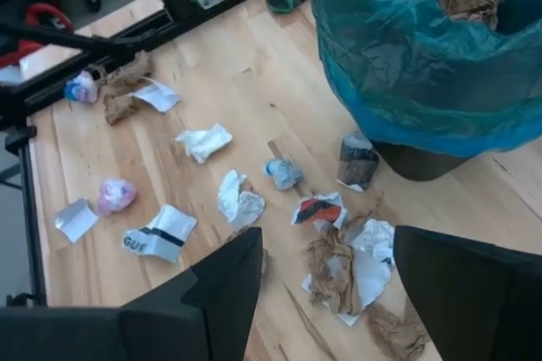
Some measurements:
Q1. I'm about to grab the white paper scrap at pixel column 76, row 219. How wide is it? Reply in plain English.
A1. Close to 51 millimetres.

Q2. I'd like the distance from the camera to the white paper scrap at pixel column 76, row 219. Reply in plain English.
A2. Around 474 millimetres.

